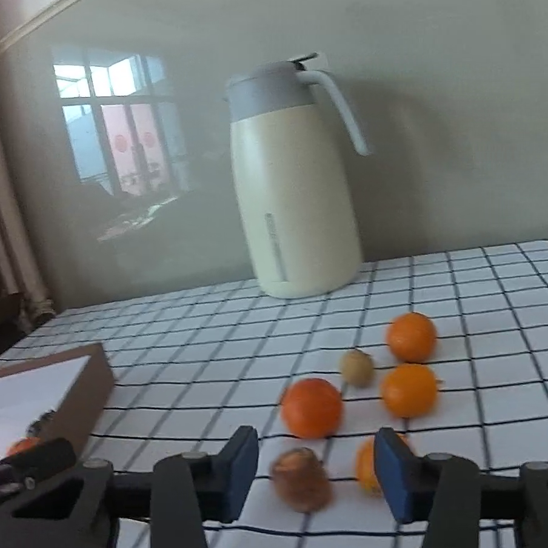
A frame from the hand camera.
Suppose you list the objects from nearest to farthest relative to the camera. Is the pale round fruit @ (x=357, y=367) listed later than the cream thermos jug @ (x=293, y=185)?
No.

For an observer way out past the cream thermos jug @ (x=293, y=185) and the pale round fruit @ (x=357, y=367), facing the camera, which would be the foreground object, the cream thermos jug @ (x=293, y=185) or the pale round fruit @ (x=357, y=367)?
The cream thermos jug.

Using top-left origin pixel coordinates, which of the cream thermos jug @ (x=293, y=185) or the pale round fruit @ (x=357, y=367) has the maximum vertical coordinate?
The pale round fruit.

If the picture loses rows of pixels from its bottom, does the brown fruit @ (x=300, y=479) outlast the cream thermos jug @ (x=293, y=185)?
No.

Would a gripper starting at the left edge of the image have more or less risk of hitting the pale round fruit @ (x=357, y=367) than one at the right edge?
Less.

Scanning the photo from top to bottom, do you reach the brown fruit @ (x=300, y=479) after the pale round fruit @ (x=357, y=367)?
Yes.

